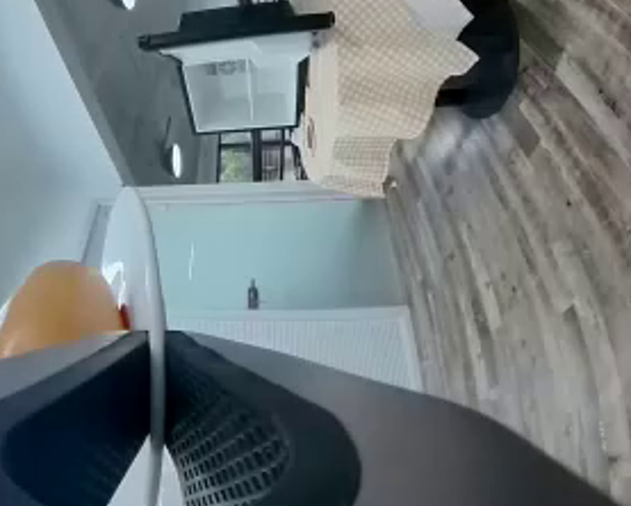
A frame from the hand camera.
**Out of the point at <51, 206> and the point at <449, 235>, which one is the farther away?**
the point at <51, 206>

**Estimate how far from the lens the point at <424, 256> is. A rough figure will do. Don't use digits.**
two hundred thirty-four centimetres

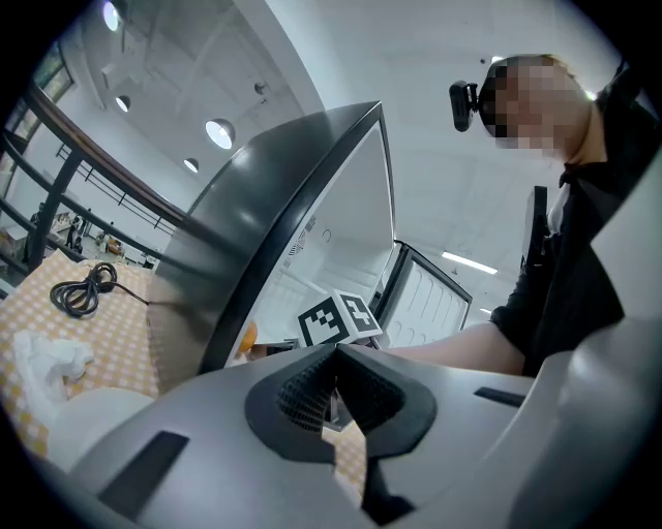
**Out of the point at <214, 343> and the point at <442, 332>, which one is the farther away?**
the point at <442, 332>

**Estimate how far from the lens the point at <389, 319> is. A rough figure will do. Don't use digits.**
forty-three centimetres

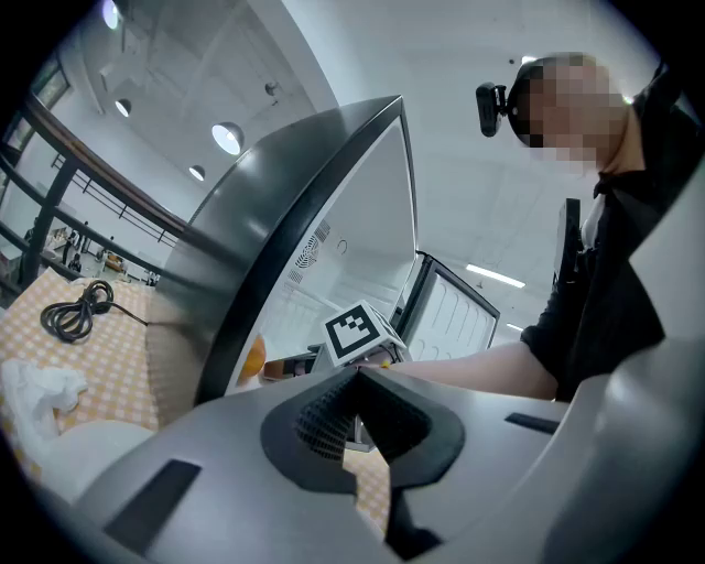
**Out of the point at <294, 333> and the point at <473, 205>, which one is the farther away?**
the point at <473, 205>

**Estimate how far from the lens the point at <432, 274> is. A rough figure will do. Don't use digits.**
forty-six centimetres

